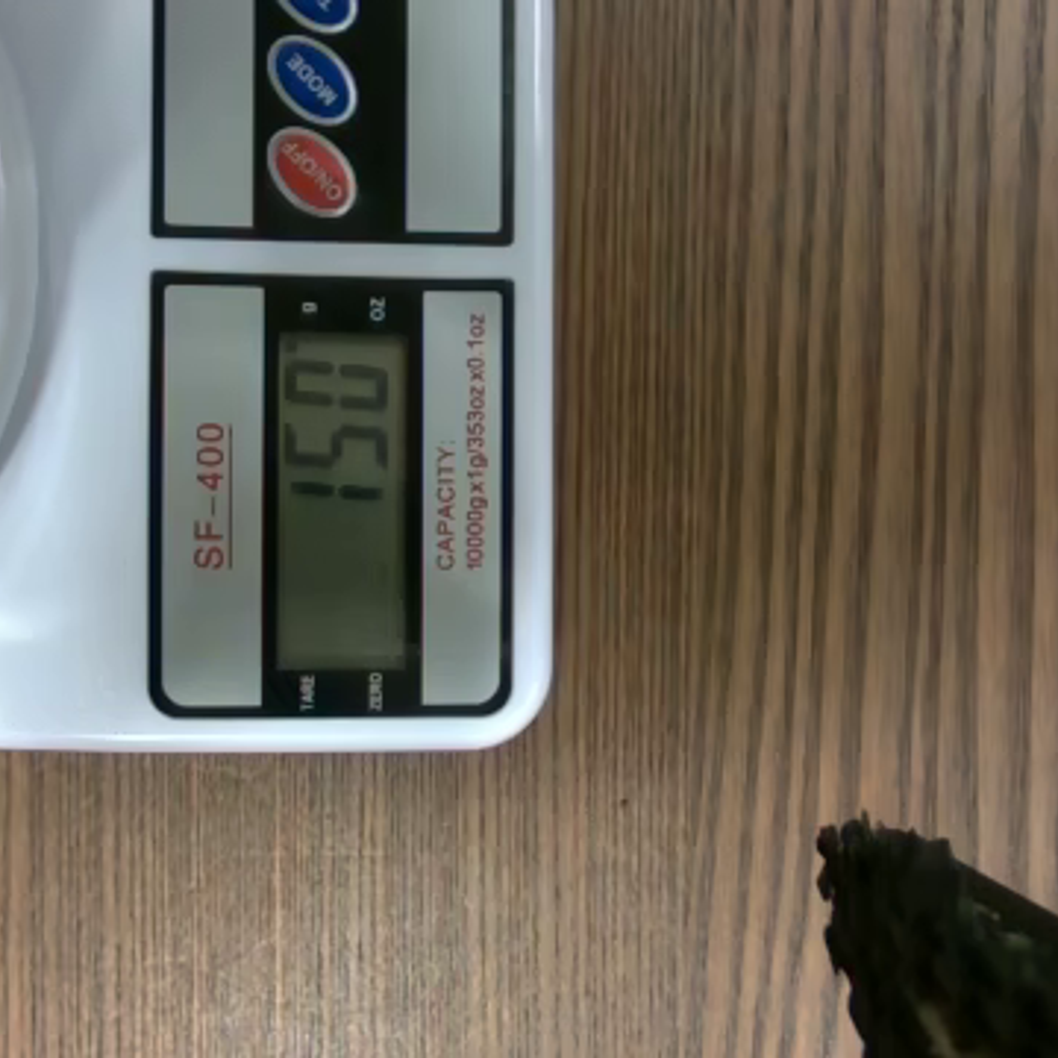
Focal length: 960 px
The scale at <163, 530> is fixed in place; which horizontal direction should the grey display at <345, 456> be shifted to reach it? left
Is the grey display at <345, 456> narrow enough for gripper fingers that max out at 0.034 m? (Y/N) Y
